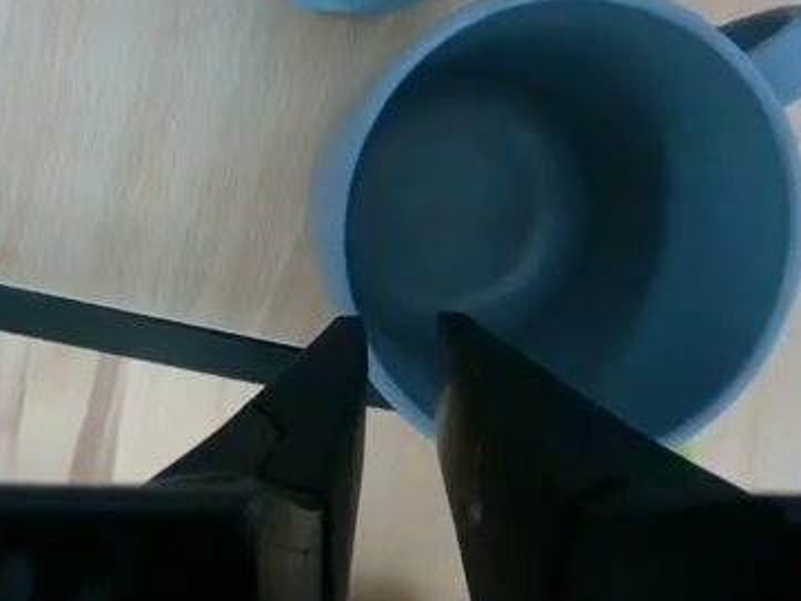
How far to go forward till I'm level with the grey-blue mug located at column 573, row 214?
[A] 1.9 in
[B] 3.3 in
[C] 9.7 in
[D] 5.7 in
[B] 3.3 in
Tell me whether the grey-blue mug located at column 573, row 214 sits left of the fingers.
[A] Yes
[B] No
[B] No
